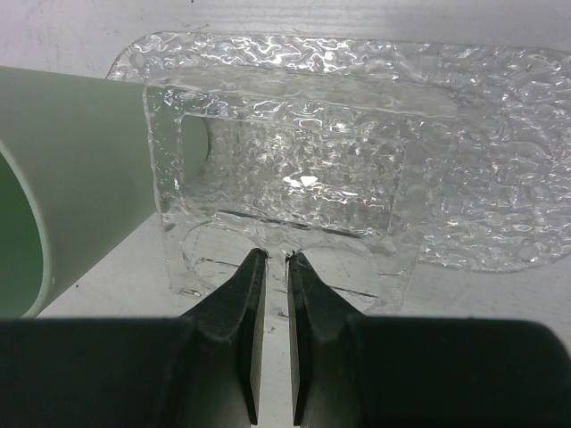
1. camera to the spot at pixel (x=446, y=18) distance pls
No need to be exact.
0.16 metres
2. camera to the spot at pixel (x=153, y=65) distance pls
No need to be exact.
0.20 metres
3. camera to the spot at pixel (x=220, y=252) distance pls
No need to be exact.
0.24 metres
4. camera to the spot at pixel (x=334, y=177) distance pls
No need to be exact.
0.20 metres
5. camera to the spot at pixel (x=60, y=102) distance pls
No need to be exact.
0.11 metres
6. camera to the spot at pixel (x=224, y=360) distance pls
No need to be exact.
0.05 metres
